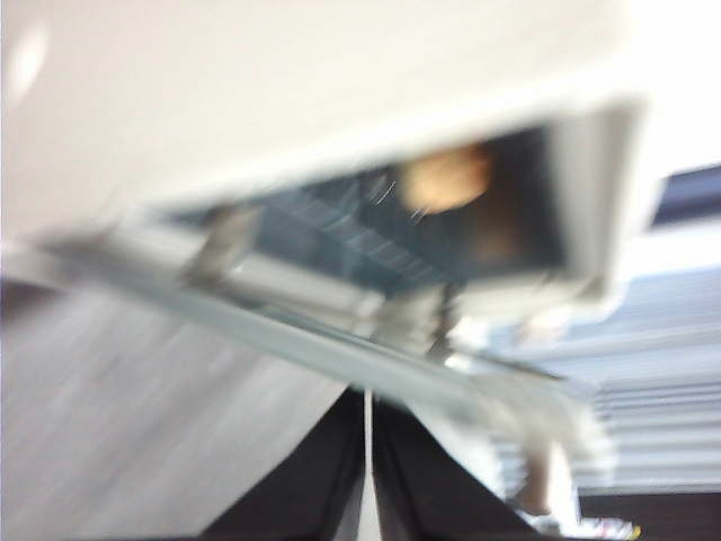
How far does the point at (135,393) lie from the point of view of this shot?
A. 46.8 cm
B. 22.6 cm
B
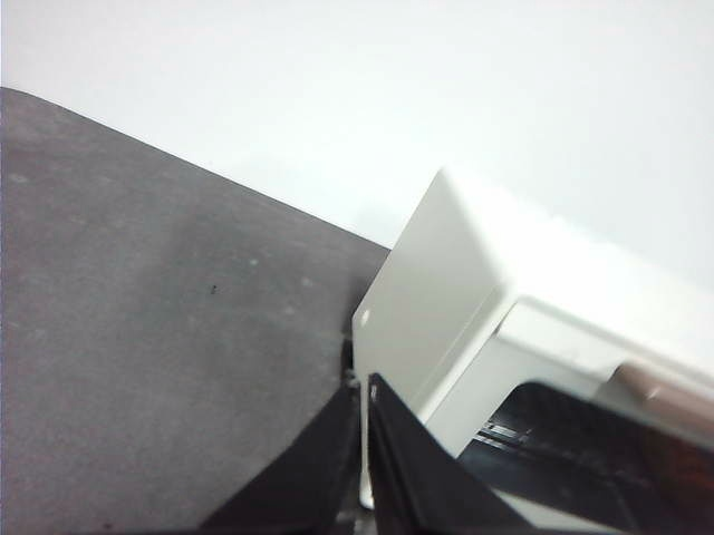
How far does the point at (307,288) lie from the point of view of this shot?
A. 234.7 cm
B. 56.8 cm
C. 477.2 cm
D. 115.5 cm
B
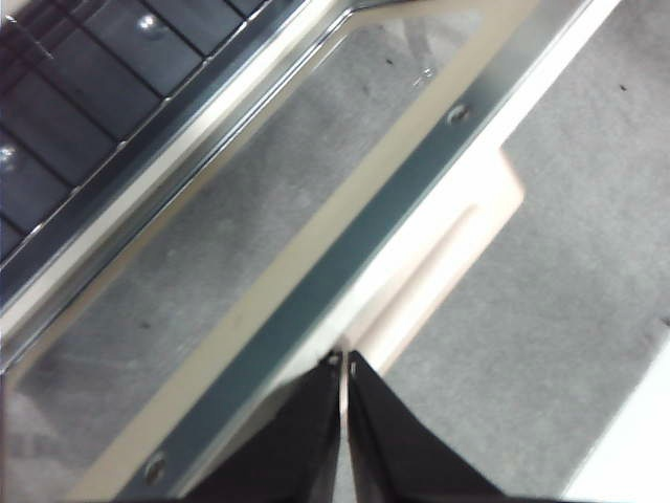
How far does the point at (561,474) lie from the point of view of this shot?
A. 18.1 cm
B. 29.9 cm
B
